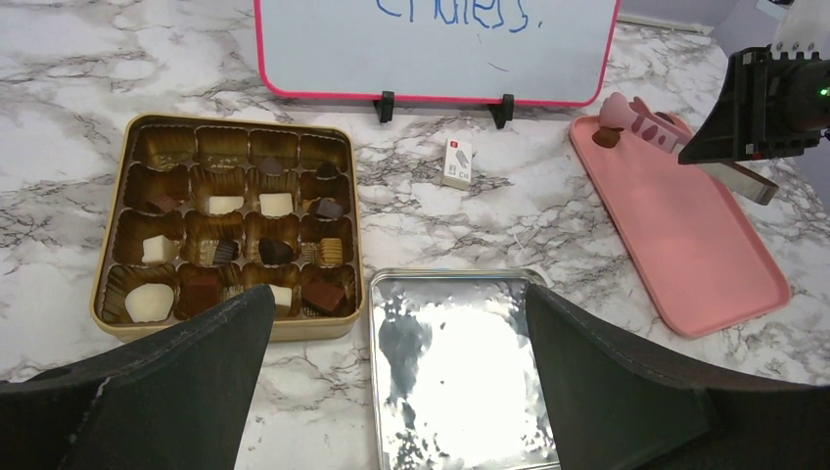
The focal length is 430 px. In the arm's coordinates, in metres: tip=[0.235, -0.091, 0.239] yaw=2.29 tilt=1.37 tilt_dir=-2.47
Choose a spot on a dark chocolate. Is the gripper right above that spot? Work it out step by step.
Dark chocolate: at (327, 170)
Where the gripper would land: (332, 392)
Error right in the picture ~ -0.026 m
Error up in the picture ~ 0.198 m
Picture right, in the arm's axes = (cos(yaw), sin(yaw)) = (cos(2.29), sin(2.29)) = (-0.659, 0.752)
Picture up, in the arm's axes = (-sin(yaw), cos(yaw)) = (-0.752, -0.659)
Move = error right * picture right + error up * picture up = -0.026 * (-0.659, 0.752) + 0.198 * (-0.752, -0.659) = (-0.132, -0.150) m
Target = tip + move = (0.235, -0.091) + (-0.132, -0.150) = (0.103, -0.241) m
Length of the move = sqrt((-0.132)**2 + (-0.150)**2) = 0.200 m
Lined up (within 0.02 m)? 0.200 >= 0.02, so no
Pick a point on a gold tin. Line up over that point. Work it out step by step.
Gold tin: at (191, 157)
Where the gripper would land: (332, 392)
Error right in the picture ~ -0.142 m
Error up in the picture ~ 0.184 m
Picture right, in the arm's axes = (cos(yaw), sin(yaw)) = (cos(2.29), sin(2.29)) = (-0.659, 0.752)
Picture up, in the arm's axes = (-sin(yaw), cos(yaw)) = (-0.752, -0.659)
Move = error right * picture right + error up * picture up = -0.142 * (-0.659, 0.752) + 0.184 * (-0.752, -0.659) = (-0.045, -0.228) m
Target = tip + move = (0.235, -0.091) + (-0.045, -0.228) = (0.190, -0.319) m
Length of the move = sqrt((-0.045)**2 + (-0.228)**2) = 0.232 m
Already lined up (within 0.02 m)? 0.232 >= 0.02, so no
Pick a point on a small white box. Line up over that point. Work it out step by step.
Small white box: at (456, 176)
Where the gripper would land: (332, 392)
Error right in the picture ~ 0.109 m
Error up in the picture ~ 0.223 m
Picture right, in the arm's axes = (cos(yaw), sin(yaw)) = (cos(2.29), sin(2.29)) = (-0.659, 0.752)
Picture up, in the arm's axes = (-sin(yaw), cos(yaw)) = (-0.752, -0.659)
Move = error right * picture right + error up * picture up = 0.109 * (-0.659, 0.752) + 0.223 * (-0.752, -0.659) = (-0.240, -0.065) m
Target = tip + move = (0.235, -0.091) + (-0.240, -0.065) = (-0.005, -0.156) m
Length of the move = sqrt((-0.240)**2 + (-0.065)**2) = 0.249 m
Already lined up (within 0.02 m)? 0.249 >= 0.02, so no
